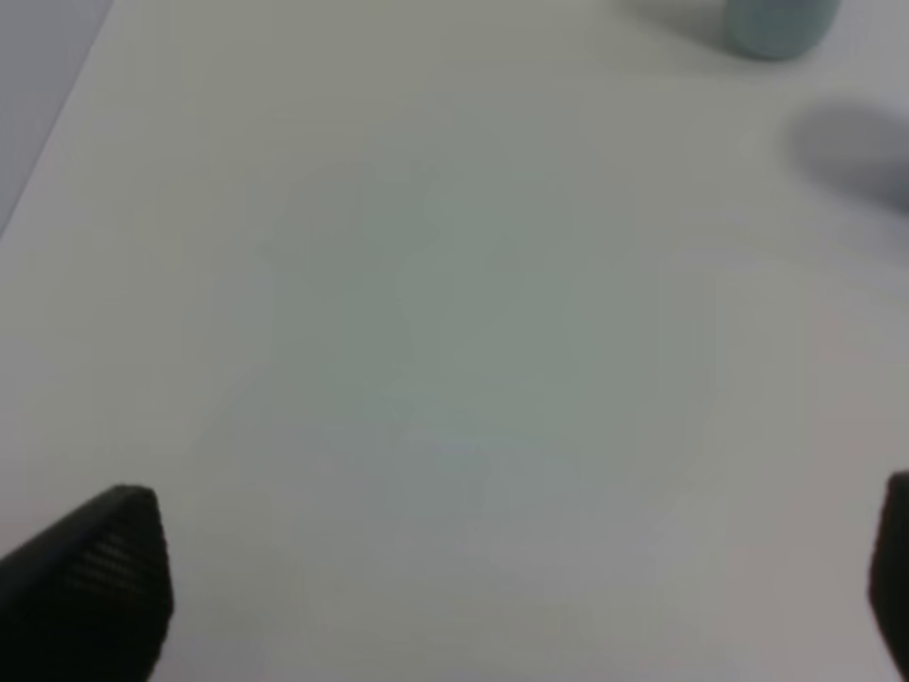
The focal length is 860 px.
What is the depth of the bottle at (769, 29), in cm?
46.4
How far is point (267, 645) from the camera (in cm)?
31.5
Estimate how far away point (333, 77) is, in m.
0.533
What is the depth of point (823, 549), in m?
0.327
